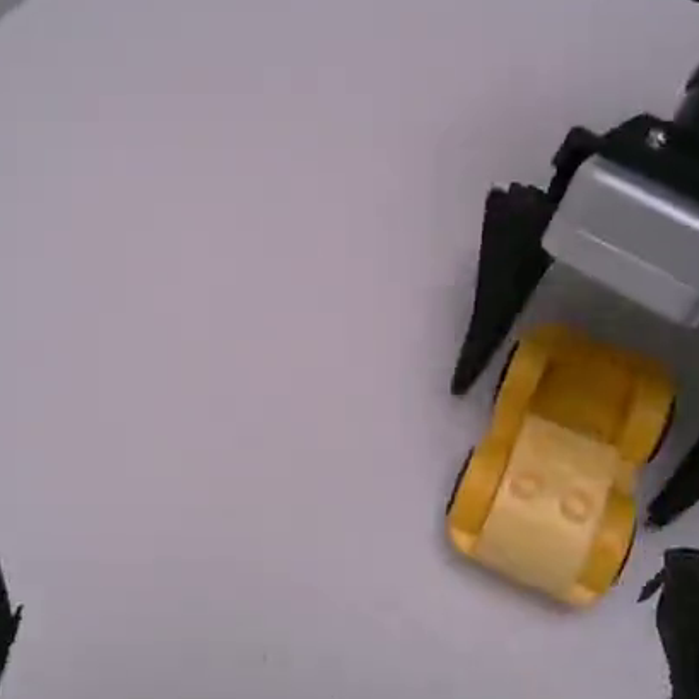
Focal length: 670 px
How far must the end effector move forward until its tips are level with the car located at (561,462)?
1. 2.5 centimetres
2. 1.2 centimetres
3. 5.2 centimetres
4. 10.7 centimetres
4
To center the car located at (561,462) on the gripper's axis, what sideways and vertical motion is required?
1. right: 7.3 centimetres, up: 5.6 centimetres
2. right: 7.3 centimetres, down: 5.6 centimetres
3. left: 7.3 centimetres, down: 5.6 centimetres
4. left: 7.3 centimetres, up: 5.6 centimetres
2
